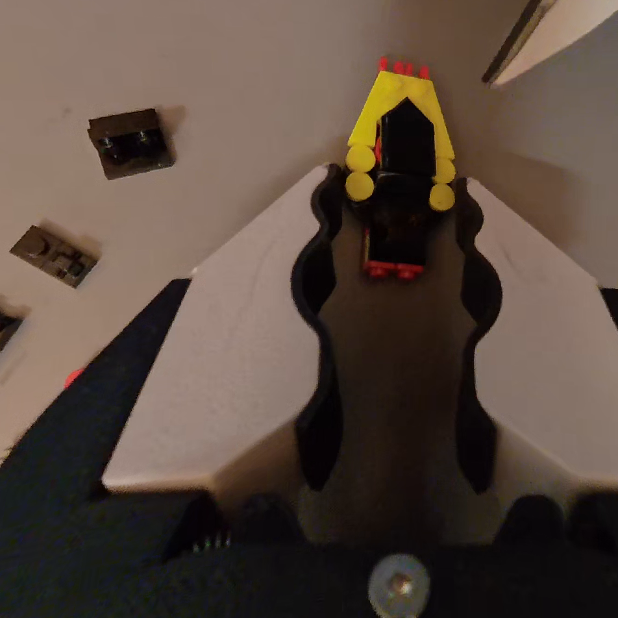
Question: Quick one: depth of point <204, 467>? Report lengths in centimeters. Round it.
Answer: Approximately 7 centimeters.

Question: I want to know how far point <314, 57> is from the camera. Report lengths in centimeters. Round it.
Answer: About 15 centimeters from the camera.

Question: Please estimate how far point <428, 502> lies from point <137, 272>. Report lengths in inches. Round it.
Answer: 4 inches

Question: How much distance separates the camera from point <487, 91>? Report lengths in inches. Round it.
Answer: Point <487, 91> sits about 6 inches away.

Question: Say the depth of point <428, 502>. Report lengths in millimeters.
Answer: It's about 146 millimeters away.

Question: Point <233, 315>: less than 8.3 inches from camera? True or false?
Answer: True.

